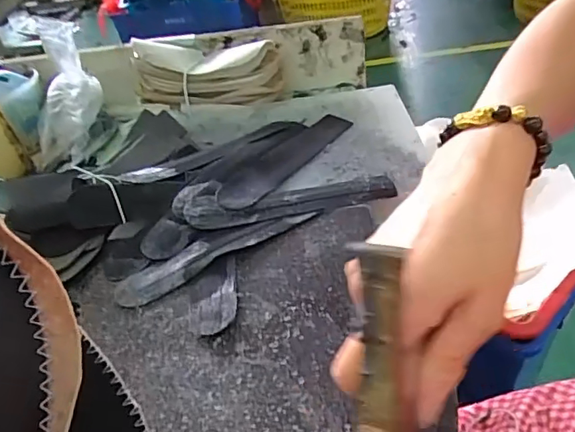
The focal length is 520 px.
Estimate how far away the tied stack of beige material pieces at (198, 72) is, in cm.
58.9
